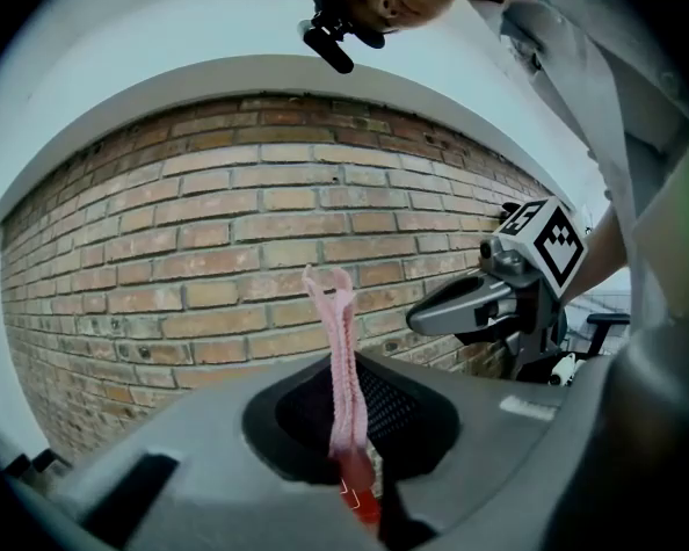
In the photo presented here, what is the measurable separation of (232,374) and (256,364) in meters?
0.057

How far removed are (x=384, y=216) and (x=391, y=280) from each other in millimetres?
152

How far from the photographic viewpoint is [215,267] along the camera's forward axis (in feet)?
0.943

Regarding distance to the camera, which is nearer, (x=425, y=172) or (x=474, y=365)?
(x=425, y=172)

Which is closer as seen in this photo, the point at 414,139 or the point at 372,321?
the point at 372,321

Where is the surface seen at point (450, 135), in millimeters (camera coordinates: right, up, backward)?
(420, 542, -509)

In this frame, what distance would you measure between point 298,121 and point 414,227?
1.324 feet

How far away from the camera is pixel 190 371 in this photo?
26.0 cm

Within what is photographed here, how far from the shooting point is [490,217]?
0.548 m

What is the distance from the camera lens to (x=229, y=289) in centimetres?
29.5

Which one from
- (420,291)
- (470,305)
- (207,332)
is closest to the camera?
(470,305)

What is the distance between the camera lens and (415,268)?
1.381 ft

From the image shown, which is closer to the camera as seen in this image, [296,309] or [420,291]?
[296,309]

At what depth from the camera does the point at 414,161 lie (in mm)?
440

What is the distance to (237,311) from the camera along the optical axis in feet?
0.979

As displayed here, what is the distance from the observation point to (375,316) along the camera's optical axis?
15.11 inches

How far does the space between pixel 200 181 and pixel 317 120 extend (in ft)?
1.058

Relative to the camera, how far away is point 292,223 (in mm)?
335

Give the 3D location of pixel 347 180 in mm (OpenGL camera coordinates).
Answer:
(8, 221, -374)

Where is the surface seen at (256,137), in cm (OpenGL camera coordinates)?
(-20.1, 32.0, -31.1)

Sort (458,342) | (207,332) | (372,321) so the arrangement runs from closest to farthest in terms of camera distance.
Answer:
(207,332) < (372,321) < (458,342)

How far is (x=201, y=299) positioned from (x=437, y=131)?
0.871 meters

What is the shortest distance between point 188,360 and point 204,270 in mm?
188
